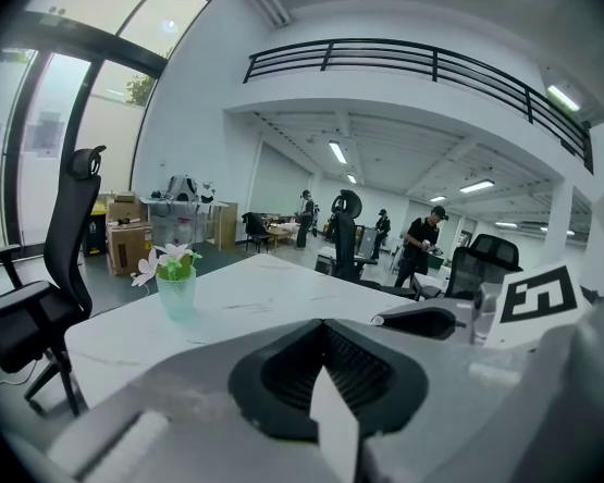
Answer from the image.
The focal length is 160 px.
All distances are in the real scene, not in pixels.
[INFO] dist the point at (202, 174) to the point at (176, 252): 2.78m
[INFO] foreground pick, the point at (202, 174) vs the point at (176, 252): the point at (176, 252)
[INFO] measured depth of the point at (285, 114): 2.58m
